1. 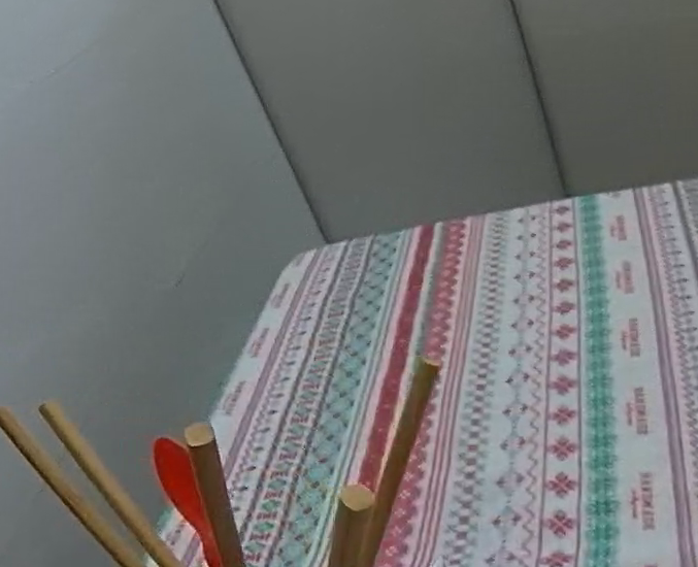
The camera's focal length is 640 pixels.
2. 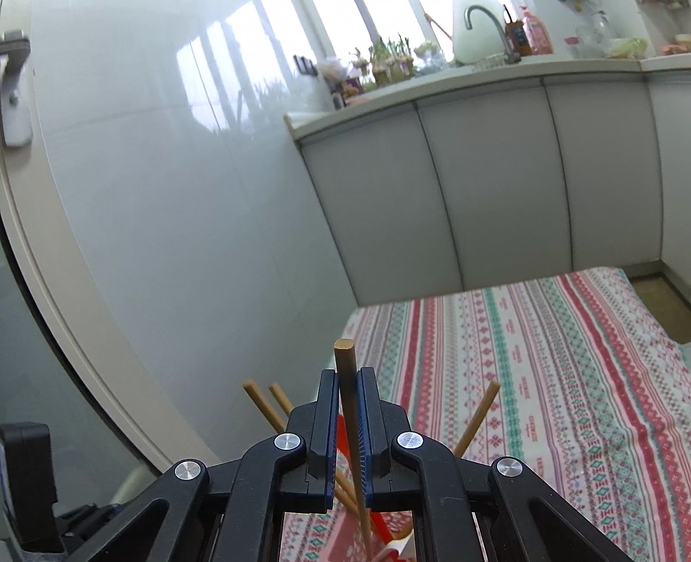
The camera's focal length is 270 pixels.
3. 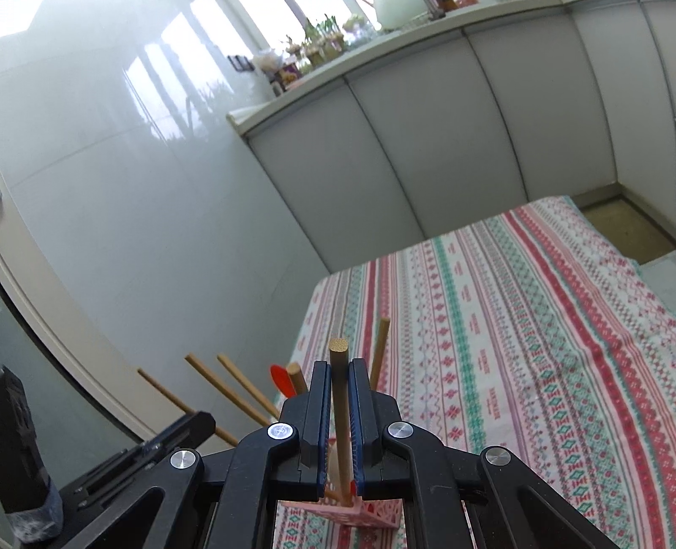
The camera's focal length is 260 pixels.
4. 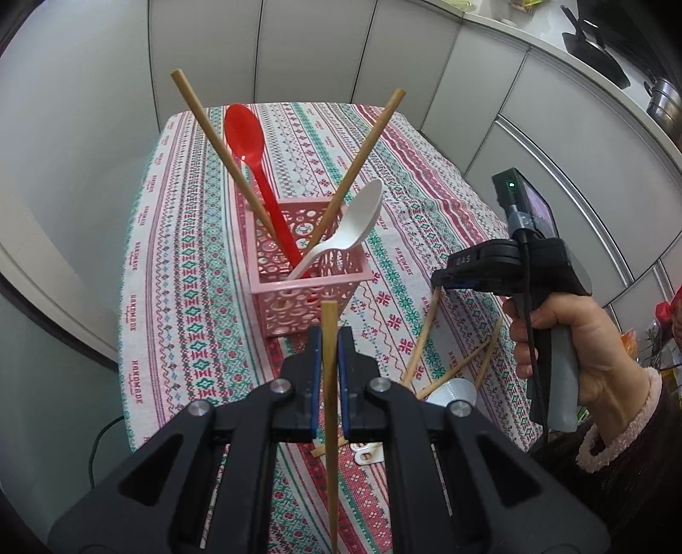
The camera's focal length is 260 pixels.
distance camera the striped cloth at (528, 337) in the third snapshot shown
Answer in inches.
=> Approx. 11.6 inches.
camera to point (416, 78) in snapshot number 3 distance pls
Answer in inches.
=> Approx. 28.3 inches.
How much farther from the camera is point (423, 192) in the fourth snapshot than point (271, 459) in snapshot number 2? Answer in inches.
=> 12.7 inches.
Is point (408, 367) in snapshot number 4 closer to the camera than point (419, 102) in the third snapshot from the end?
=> Yes.
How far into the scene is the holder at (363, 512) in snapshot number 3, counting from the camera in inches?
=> Approx. 6.7 inches.
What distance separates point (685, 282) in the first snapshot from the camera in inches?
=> Approx. 17.9 inches.
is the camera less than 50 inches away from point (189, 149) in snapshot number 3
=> Yes.
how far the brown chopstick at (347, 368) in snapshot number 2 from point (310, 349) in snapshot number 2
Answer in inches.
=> Approx. 25.9 inches.
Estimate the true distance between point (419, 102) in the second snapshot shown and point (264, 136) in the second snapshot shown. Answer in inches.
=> Approx. 18.0 inches.
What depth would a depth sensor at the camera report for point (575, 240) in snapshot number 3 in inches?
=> Approx. 13.9 inches.
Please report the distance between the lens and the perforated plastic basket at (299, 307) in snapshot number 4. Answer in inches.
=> Approx. 7.1 inches.
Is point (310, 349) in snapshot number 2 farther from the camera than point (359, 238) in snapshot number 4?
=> Yes.
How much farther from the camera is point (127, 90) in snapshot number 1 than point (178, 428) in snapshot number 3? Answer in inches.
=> 24.4 inches.
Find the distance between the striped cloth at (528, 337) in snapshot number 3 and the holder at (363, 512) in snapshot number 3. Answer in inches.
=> Approx. 10.5 inches.
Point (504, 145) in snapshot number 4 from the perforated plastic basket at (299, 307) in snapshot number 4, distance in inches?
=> Approx. 39.9 inches.
